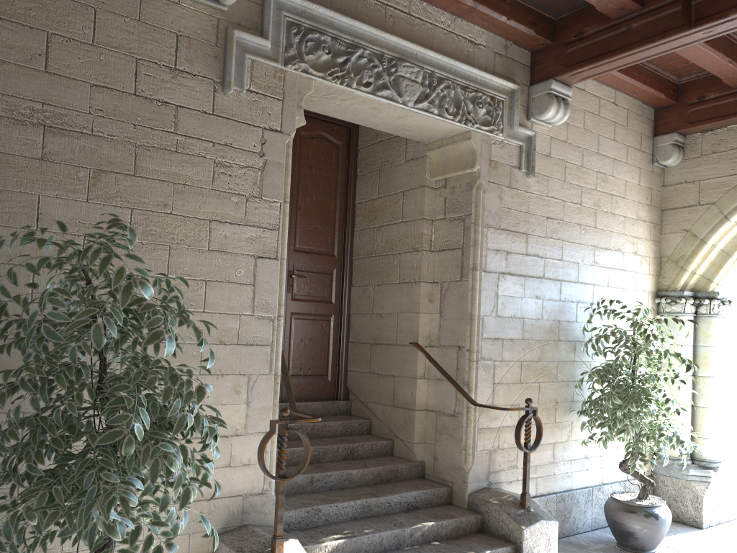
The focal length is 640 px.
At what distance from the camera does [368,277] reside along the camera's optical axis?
178 inches

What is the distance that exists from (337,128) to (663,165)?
258cm

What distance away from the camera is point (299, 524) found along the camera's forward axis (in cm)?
321

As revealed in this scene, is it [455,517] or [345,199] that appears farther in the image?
[345,199]

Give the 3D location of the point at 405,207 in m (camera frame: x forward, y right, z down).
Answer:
(4.23, 0.25, -0.65)

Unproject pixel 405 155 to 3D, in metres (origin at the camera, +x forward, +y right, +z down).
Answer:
(4.26, 0.25, -1.00)

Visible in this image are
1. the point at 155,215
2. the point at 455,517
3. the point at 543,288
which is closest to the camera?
the point at 155,215

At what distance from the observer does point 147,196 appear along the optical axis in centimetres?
265

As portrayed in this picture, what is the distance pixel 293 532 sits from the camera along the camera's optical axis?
315cm

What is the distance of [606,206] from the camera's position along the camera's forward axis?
460 cm

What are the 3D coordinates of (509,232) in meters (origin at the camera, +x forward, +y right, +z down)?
(3.98, 0.88, -0.46)

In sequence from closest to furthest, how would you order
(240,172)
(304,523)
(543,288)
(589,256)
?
(240,172), (304,523), (543,288), (589,256)

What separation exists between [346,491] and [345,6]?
8.52ft

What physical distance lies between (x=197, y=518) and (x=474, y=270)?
2070mm

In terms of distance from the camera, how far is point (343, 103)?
343cm

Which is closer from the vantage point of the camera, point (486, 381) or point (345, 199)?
point (486, 381)

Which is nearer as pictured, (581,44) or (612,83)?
(581,44)

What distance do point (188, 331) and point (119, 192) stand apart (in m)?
0.64

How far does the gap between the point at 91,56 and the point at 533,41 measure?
263cm

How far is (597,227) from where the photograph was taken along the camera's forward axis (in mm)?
4526

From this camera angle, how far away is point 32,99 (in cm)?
239

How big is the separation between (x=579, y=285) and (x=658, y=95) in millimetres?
1602

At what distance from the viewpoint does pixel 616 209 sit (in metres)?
4.67
